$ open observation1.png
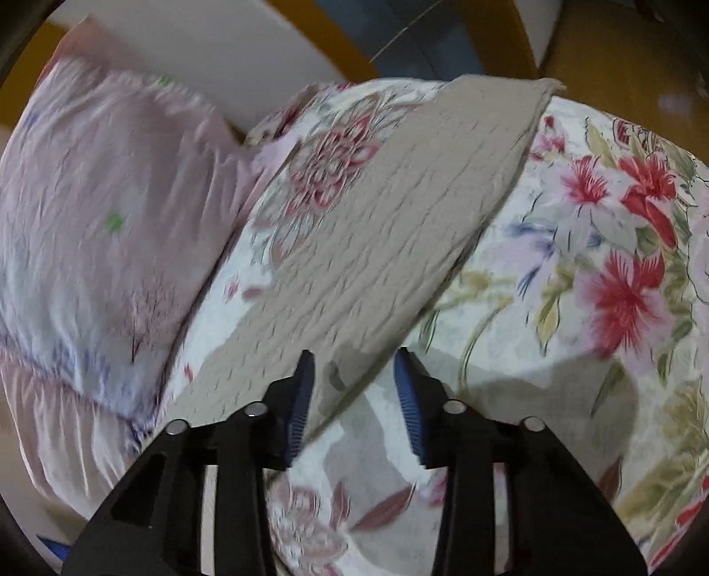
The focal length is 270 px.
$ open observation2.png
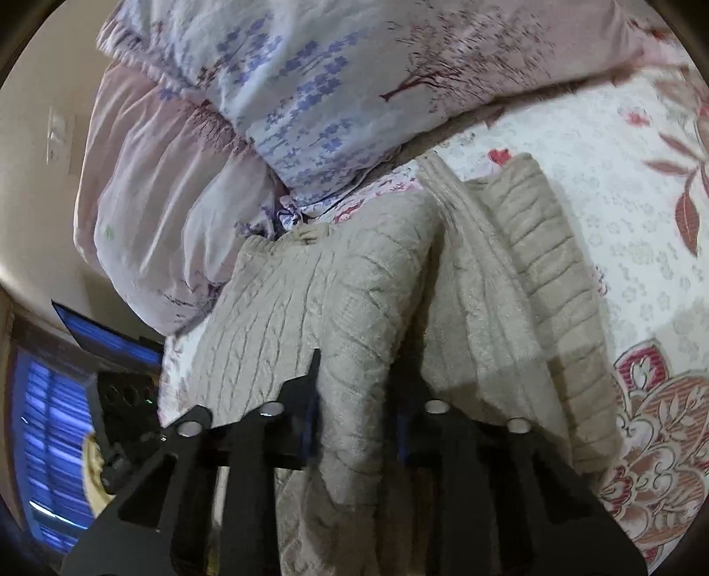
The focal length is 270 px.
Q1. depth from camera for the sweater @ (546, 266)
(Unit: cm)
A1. 8.9 cm

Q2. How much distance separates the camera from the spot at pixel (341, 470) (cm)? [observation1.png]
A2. 11.5 cm

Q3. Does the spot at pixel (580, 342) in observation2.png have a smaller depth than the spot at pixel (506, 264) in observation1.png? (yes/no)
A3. Yes

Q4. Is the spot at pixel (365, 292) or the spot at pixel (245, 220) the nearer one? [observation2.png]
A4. The spot at pixel (365, 292)

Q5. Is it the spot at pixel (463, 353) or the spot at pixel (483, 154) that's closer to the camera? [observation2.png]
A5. The spot at pixel (463, 353)

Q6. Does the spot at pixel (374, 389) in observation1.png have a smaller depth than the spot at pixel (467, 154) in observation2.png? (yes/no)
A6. Yes

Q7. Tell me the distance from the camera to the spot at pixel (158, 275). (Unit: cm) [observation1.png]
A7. 24.2 cm

